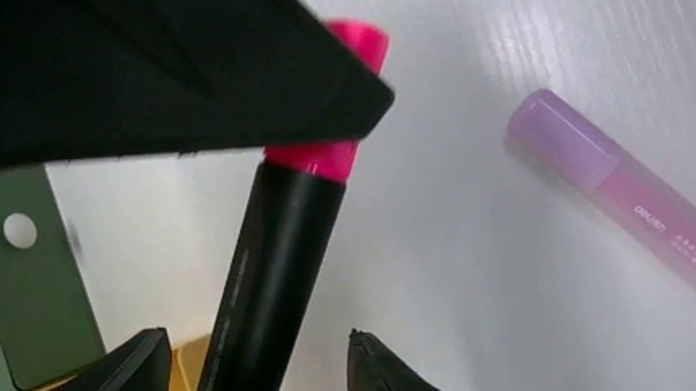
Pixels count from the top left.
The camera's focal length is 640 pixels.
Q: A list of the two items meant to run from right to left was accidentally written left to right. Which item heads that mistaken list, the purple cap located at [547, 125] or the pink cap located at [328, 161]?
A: The pink cap
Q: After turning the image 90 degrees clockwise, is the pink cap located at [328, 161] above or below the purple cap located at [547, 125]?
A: Above
